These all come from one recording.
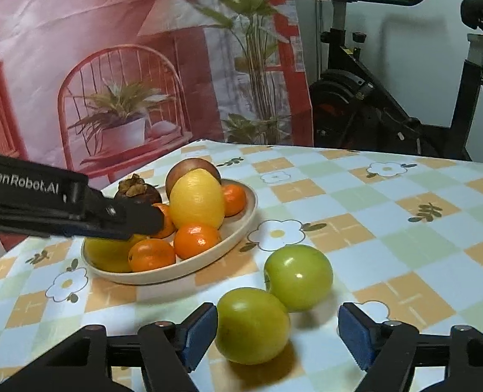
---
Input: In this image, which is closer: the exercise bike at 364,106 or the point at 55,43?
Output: point at 55,43
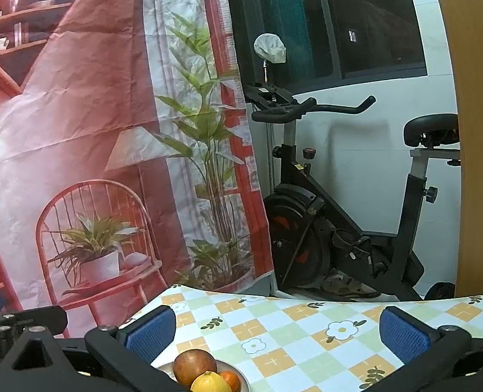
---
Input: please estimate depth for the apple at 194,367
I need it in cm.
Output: 40.7
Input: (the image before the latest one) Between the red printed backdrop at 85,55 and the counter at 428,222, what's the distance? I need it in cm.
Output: 97.9
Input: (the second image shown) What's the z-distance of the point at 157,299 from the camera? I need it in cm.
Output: 76.2
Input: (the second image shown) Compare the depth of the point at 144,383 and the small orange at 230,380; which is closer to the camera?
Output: point at 144,383
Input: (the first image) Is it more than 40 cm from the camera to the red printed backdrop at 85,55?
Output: yes
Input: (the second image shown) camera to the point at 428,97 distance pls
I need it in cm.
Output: 106.5
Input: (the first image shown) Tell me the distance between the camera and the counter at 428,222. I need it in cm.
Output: 27.4
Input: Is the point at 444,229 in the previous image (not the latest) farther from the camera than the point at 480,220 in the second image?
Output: no
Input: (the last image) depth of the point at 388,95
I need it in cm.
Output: 119.9
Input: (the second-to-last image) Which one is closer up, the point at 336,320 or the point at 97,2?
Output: point at 336,320
